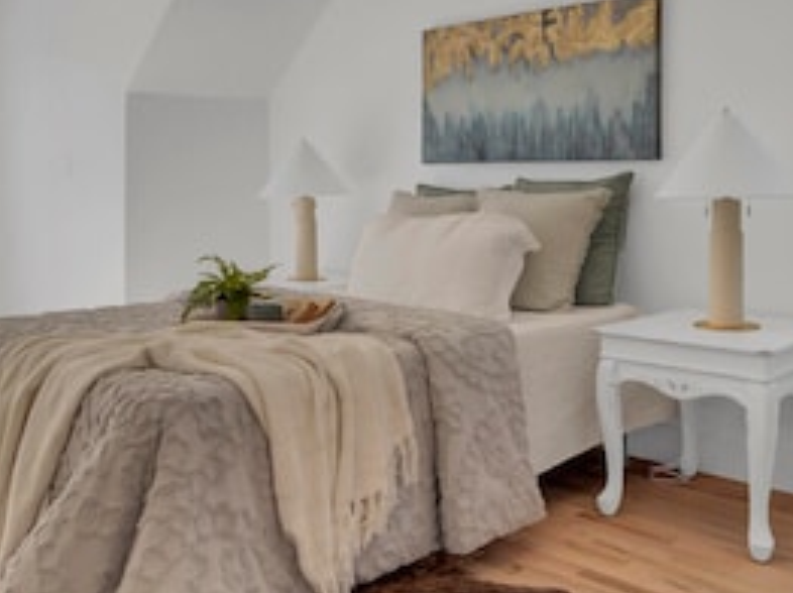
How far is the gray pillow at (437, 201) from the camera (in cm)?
367.5
